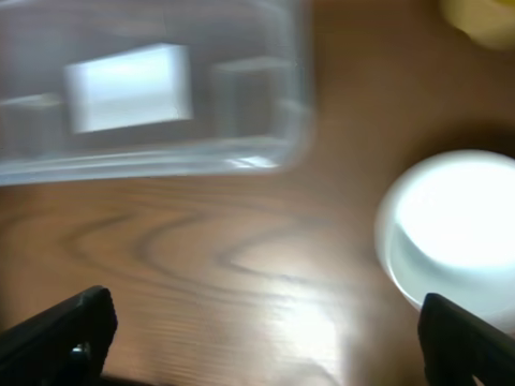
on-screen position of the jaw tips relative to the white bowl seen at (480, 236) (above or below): Below.
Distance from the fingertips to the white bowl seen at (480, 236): 25.5 cm.
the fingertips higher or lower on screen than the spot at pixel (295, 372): Higher.
